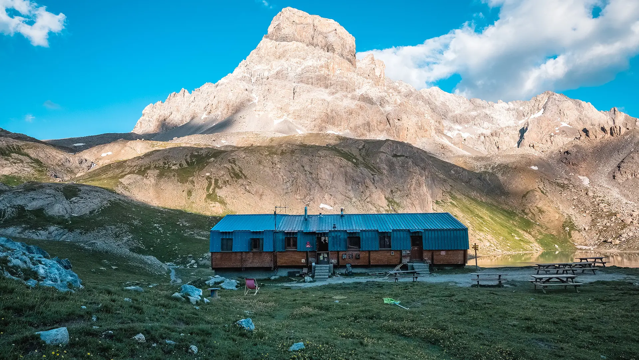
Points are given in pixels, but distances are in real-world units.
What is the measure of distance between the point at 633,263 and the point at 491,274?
5973 cm

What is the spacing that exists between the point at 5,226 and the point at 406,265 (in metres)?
70.6

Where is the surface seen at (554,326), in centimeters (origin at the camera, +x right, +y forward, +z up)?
(1266, 1858, -788)

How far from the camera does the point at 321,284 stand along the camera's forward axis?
38.7 metres

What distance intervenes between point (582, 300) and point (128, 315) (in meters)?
28.8

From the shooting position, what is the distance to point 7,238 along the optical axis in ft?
81.7

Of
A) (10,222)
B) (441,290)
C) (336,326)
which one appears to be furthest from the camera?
(10,222)

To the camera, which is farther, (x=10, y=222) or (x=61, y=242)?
(x=10, y=222)

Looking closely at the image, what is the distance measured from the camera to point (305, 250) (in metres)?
48.5

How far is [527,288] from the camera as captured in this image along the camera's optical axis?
101 ft

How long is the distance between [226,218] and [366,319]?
36723 mm

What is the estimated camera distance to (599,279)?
1312 inches

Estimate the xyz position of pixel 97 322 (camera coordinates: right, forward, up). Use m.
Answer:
(-8.36, 13.01, -5.35)

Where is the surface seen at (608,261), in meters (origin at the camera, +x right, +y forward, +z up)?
(33.39, 39.84, -9.44)

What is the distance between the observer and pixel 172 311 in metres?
16.5

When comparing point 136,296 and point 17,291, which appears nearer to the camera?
point 17,291

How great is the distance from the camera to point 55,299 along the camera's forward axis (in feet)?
46.3

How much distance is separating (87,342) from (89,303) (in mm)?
4718

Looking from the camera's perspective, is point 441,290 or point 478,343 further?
point 441,290

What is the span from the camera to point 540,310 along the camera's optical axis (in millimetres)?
21750

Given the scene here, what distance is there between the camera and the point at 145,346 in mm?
11797

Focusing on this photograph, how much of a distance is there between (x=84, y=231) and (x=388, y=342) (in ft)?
228

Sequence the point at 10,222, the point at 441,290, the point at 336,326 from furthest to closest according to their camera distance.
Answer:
the point at 10,222 > the point at 441,290 > the point at 336,326
